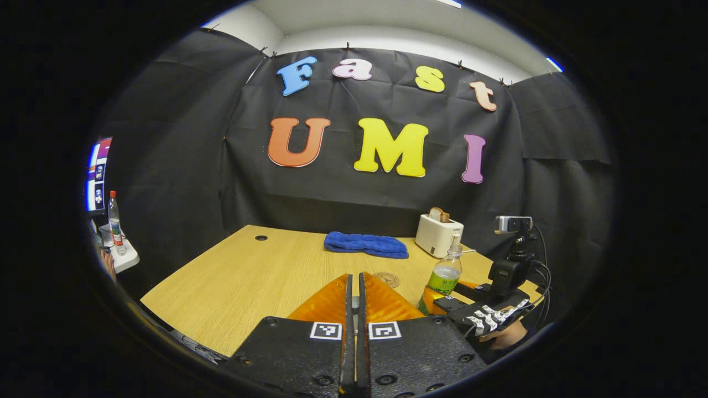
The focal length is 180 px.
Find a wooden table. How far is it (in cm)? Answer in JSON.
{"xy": [248, 271], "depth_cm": 38.9}
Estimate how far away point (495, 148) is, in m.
0.701
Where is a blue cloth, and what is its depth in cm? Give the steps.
Position in the image: (365, 245)
Opposite edges: (324, 240), (407, 249)
Size in pixels = √((407 - 324)² + (249 - 240)²) = 83 px
Actual size ≈ 31.5 cm
Depth = focal length × actual size / size in pixels = 180 × 31.5 / 83 = 68.3 cm
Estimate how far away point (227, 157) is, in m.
0.715
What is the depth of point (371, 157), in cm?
77.0
